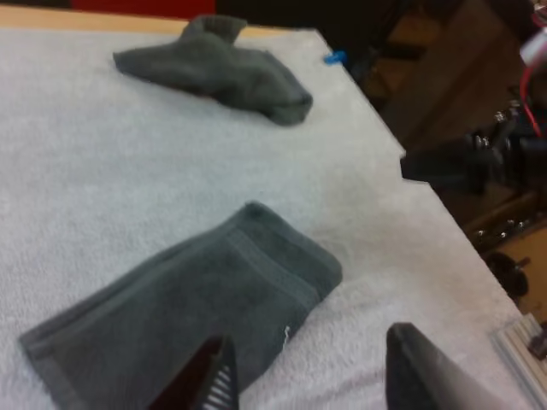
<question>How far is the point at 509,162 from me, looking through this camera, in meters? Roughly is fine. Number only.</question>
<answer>0.37</answer>
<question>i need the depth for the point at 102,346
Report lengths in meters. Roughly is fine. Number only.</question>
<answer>0.36</answer>
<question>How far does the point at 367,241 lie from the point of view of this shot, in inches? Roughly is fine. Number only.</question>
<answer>22</answer>
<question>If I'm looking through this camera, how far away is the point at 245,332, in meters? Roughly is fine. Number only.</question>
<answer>0.42</answer>
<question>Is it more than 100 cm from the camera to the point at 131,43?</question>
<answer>No</answer>
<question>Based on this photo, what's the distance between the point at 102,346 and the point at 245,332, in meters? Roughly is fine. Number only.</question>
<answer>0.11</answer>
